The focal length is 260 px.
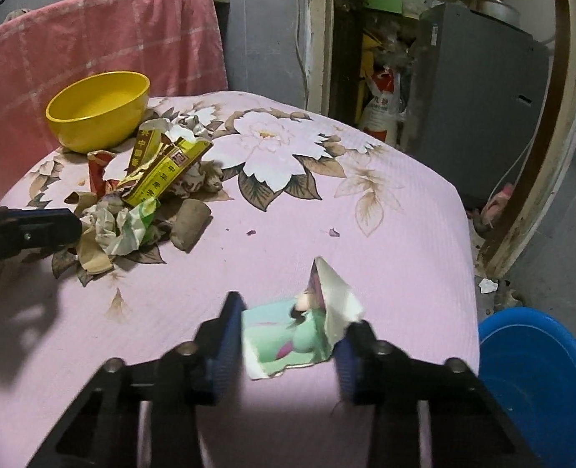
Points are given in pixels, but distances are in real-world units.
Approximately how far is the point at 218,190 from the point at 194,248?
0.05 m

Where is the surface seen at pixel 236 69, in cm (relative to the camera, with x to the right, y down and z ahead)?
(-13.4, -43.8, 57.3)

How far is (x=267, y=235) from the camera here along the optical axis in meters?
0.15

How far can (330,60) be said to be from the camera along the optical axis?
0.53 meters

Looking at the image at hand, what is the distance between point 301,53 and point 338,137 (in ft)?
1.47

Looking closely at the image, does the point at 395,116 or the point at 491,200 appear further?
the point at 395,116

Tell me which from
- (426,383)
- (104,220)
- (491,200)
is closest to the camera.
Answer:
(426,383)

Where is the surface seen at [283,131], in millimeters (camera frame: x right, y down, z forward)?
(-3, -91, 214)

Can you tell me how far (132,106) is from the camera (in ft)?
0.70

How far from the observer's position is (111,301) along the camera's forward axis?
0.374 feet

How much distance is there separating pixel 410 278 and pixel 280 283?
0.235ft

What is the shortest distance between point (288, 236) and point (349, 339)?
0.248 ft

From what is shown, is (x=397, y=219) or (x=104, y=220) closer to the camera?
(x=104, y=220)

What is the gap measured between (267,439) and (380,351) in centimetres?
5.6

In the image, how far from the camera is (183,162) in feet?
0.50

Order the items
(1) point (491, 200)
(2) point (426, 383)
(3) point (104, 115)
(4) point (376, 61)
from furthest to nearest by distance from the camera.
1. (4) point (376, 61)
2. (1) point (491, 200)
3. (3) point (104, 115)
4. (2) point (426, 383)

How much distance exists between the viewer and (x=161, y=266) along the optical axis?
5.37 inches

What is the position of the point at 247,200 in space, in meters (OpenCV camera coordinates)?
(-0.027, -0.023, 0.174)

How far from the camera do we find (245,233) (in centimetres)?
15.4

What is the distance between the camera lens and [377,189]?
17.6cm

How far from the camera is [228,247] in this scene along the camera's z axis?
146 mm

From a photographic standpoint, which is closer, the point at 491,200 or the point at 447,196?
the point at 447,196

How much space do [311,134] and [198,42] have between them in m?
0.42
